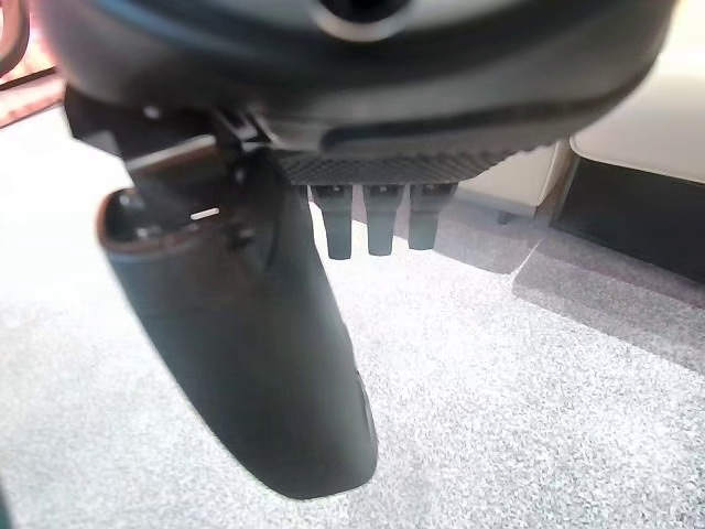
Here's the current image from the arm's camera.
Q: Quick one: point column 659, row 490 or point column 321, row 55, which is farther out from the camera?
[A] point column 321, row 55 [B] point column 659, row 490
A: [B] point column 659, row 490
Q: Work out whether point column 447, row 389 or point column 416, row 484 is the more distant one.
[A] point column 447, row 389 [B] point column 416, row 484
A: [A] point column 447, row 389
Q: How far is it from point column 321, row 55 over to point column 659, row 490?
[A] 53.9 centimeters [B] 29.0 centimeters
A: [A] 53.9 centimeters
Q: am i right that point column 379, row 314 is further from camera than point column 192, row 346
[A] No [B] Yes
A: [B] Yes
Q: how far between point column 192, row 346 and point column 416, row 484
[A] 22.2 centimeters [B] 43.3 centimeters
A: [B] 43.3 centimeters
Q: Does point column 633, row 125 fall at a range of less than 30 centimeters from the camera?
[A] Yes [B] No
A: [B] No
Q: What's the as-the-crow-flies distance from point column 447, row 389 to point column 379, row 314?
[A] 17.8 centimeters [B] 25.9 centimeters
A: [A] 17.8 centimeters
